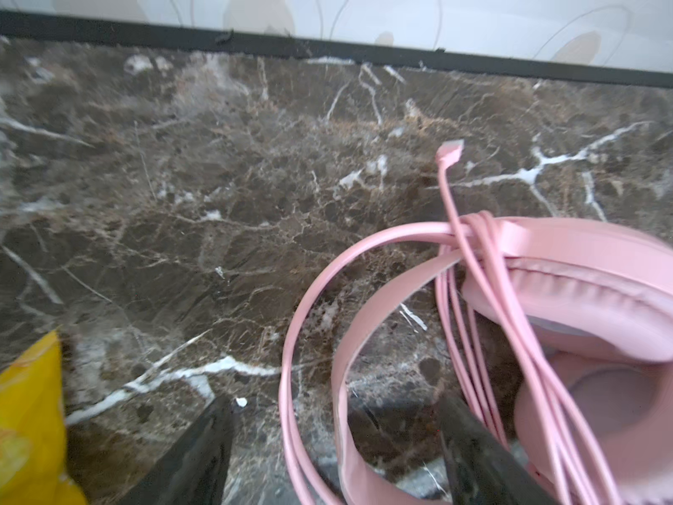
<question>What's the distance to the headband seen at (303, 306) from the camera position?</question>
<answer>roughly 6 in</answer>
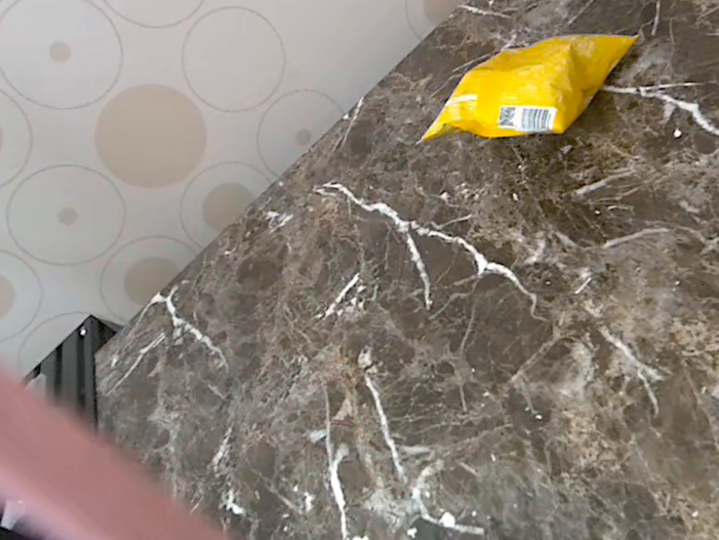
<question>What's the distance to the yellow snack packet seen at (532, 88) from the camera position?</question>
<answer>roughly 18 in</answer>
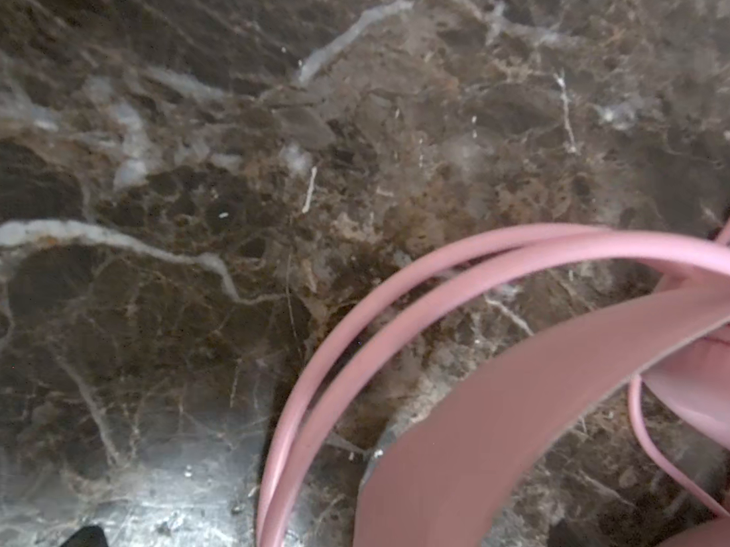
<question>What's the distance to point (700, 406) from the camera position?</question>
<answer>roughly 6 in</answer>
